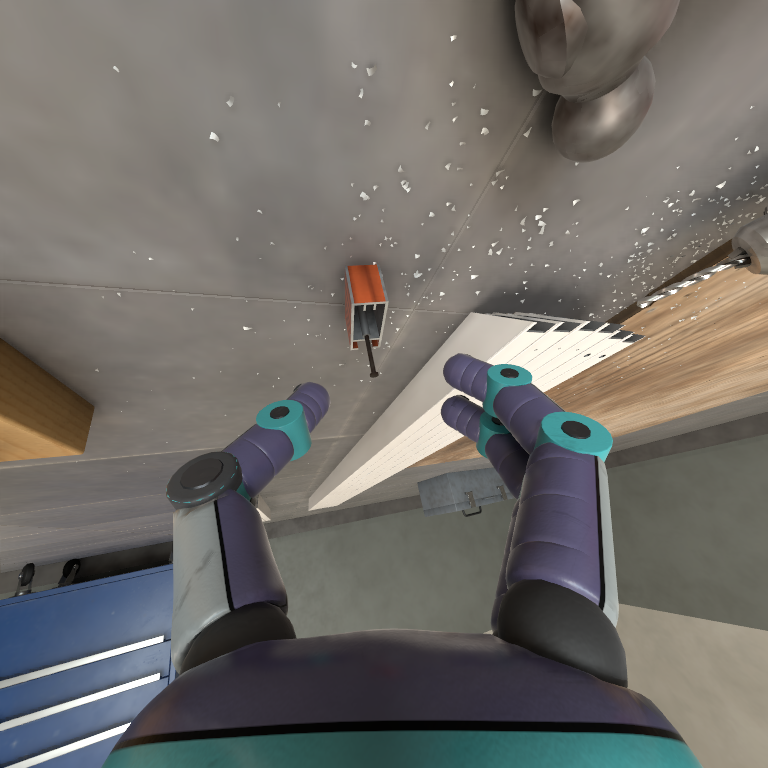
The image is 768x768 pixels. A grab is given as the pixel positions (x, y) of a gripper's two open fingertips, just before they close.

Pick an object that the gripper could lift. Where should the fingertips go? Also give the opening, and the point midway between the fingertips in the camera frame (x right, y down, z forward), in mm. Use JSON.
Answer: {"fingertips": [[327, 323], [402, 317]], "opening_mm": 41, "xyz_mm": [-10, -35, 159]}

